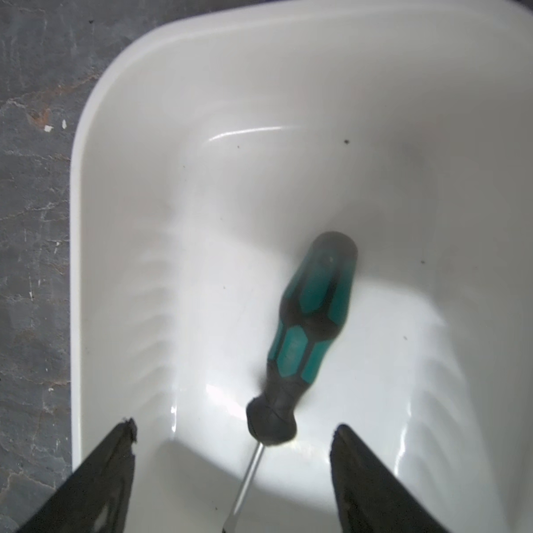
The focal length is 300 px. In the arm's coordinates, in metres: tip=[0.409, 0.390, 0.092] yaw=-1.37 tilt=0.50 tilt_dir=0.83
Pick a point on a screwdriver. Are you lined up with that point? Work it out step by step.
Screwdriver: pixel (305, 332)
Spot straight below the gripper: (274, 375)
Offset right in the picture ≈ 0.015 m
Offset up in the picture ≈ 0.022 m
Picture right, in the arm's axes = (cos(yaw), sin(yaw)) = (cos(-1.37), sin(-1.37)) = (0.199, -0.980)
Picture up, in the arm's axes = (-sin(yaw), cos(yaw)) = (0.980, 0.199)
Move = offset right · picture right + offset up · picture up = 0.015 · (0.199, -0.980) + 0.022 · (0.980, 0.199) = (0.025, -0.010) m
New position = tip + move = (0.409, 0.390) + (0.025, -0.010) = (0.434, 0.380) m
Length of the move = √(0.025² + (-0.010)²) = 0.027 m
Lined up (within 0.02 m)? 0.027 ≥ 0.02, so no
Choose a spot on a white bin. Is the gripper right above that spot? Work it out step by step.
White bin: pixel (125, 208)
Spot straight below the gripper: (274, 375)
Offset right in the picture ≈ -0.064 m
Offset up in the picture ≈ 0.072 m
Picture right, in the arm's axes = (cos(yaw), sin(yaw)) = (cos(-1.37), sin(-1.37)) = (0.199, -0.980)
Picture up, in the arm's axes = (-sin(yaw), cos(yaw)) = (0.980, 0.199)
Move = offset right · picture right + offset up · picture up = -0.064 · (0.199, -0.980) + 0.072 · (0.980, 0.199) = (0.058, 0.077) m
New position = tip + move = (0.409, 0.390) + (0.058, 0.077) = (0.467, 0.467) m
Length of the move = √(0.058² + 0.077²) = 0.096 m
Lined up (within 0.02 m)? 0.096 ≥ 0.02, so no
